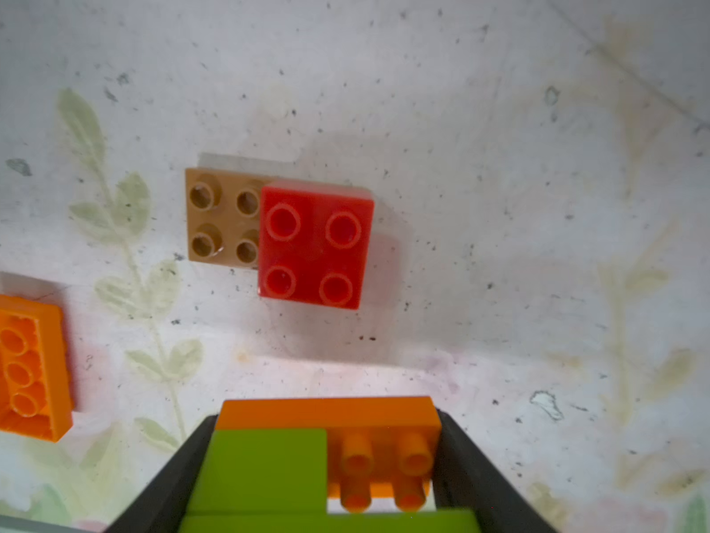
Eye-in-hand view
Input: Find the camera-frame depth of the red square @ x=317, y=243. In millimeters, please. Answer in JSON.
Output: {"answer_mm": 82}
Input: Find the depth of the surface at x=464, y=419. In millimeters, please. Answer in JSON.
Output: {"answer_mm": 142}
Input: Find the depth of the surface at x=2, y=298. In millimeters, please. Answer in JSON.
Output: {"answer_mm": 110}
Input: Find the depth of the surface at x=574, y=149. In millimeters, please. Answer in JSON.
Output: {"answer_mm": 107}
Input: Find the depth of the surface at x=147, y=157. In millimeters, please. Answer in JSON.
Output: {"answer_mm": 102}
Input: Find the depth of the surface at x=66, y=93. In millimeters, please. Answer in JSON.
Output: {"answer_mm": 94}
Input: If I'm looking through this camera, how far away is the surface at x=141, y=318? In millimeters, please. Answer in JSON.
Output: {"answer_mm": 123}
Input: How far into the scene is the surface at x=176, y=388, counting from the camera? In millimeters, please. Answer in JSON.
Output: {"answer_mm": 135}
